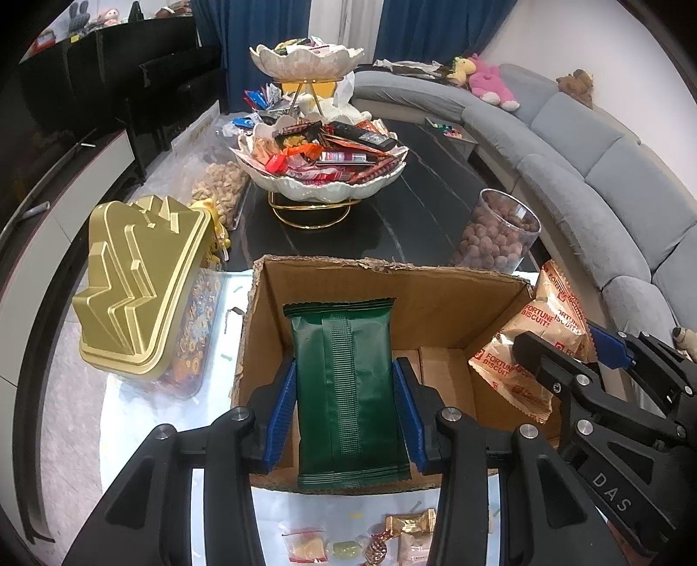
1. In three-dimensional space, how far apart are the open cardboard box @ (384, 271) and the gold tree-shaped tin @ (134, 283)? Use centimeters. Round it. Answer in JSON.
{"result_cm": 21}
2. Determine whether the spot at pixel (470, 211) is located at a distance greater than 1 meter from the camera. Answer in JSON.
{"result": false}
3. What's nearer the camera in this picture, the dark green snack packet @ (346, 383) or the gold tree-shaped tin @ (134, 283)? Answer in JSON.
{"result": "dark green snack packet"}
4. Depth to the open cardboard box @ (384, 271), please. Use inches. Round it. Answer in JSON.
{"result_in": 8}
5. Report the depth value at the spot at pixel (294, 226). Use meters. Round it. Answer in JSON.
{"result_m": 0.42}
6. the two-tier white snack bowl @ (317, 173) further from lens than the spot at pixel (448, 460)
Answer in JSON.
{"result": true}
